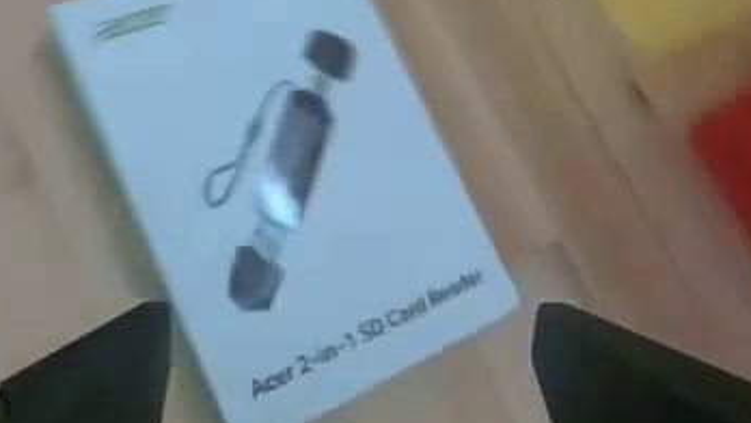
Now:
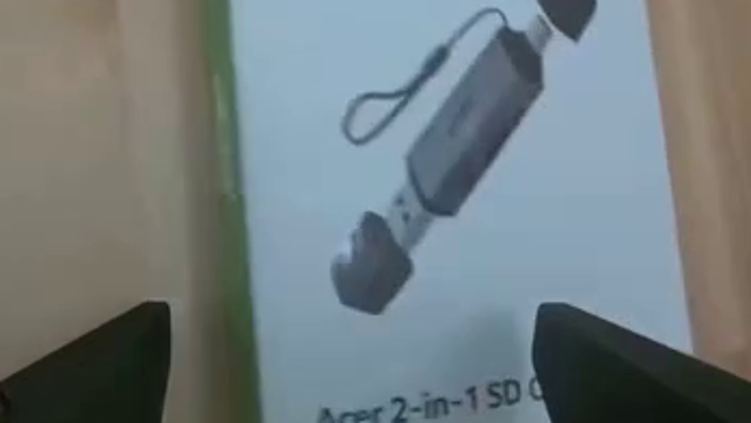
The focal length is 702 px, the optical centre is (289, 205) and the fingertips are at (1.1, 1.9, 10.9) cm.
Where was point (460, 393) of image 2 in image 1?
[341, 340]
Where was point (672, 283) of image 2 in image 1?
[468, 218]
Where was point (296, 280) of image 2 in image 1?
[207, 304]
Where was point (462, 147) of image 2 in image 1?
[288, 183]
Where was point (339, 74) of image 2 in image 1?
[192, 163]
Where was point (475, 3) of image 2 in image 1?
[268, 82]
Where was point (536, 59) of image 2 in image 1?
[322, 102]
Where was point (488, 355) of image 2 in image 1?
[353, 309]
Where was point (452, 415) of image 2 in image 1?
[340, 355]
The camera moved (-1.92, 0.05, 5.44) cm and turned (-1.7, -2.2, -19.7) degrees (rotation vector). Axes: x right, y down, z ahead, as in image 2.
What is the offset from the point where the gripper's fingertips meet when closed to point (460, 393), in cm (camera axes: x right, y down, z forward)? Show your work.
Match in image 1: (341, 340)
Lens distortion: small
With the camera's turn undone = (341, 340) rotated by (1.7, 2.2, 19.7) degrees = (322, 333)
Disparity in x = 322 - 460 = -138 px
Pixels from centre = 322 - 289 = 33 px
Depth = (focal length * move right - pixels from centre * move ahead) / disparity = (702 * (-1.92) - 33 * 5.44) / (-138) = (-1347.84 - 179.52) / (-138) = -1527.36 / (-138) = 11.1 cm
Right of the camera = (x - centre x) * depth / focal length = (460 - 289) * 11.1 / 702 = 2.7 cm
Down from the camera = (y - centre y) * depth / focal length = (393 - 205) * 11.1 / 702 = 3.0 cm
From the fingertips = (right, down, depth) - fingertips = (2.7, 3.0, 11.1) - (1.1, 1.9, 10.9) = (1.6, 1.1, 0.2) cm
Is that point where the fingertips would close? maybe
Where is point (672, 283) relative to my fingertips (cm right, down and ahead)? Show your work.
Match in image 1: (468, 218)
Lens distortion: small
With the camera's turn undone = (468, 218) rotated by (1.7, 2.2, 19.7) degrees = (485, 262)
Disparity in x = 485 - 672 = -187 px
Pixels from centre = 485 - 289 = 196 px
Depth = (focal length * move right - pixels from centre * move ahead) / disparity = (702 * (-1.92) - 196 * 5.44) / (-187) = (-1347.84 - 1066.24) / (-187) = -2414.08 / (-187) = 12.9 cm
Right of the camera = (x - centre x) * depth / focal length = (672 - 289) * 12.9 / 702 = 7.0 cm
Down from the camera = (y - centre y) * depth / focal length = (283 - 205) * 12.9 / 702 = 1.4 cm
From the fingertips = (right, down, depth) - fingertips = (7.0, 1.4, 12.9) - (1.1, 1.9, 10.9) = (5.9, -0.5, 2.0) cm
Is that point where the fingertips would close? no
